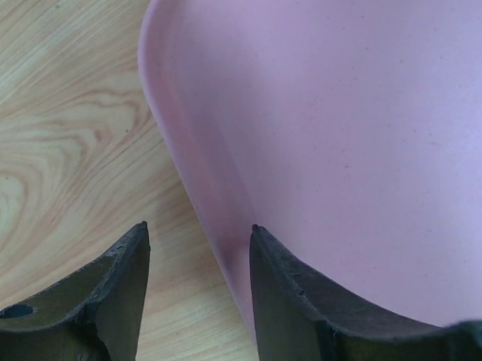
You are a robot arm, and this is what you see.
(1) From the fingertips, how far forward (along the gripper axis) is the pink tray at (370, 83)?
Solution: 2.6 centimetres
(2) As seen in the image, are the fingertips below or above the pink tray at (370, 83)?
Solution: below
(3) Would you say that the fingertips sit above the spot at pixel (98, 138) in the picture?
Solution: no
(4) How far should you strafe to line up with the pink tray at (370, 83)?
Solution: 5.4 centimetres to the right
